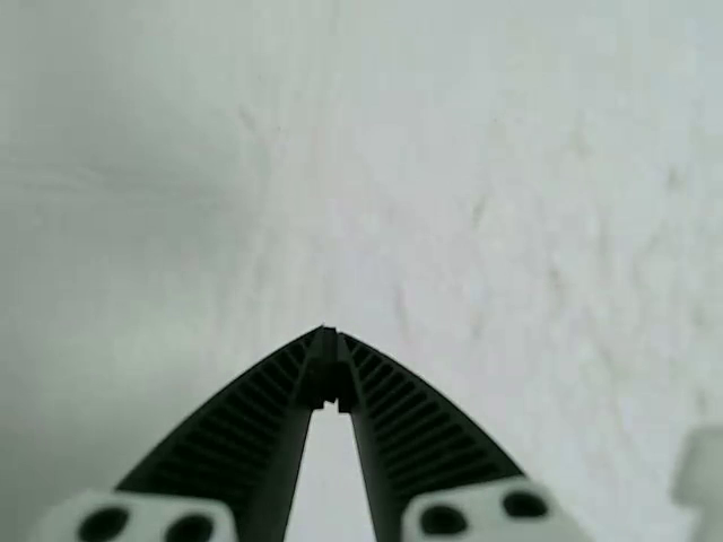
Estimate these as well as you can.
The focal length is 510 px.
front-most of point x=93, y=513, point x=35, y=494: Point x=93, y=513.
point x=146, y=209 range from camera: 19.8 cm.
distance camera to point x=581, y=487: 19.4 cm.
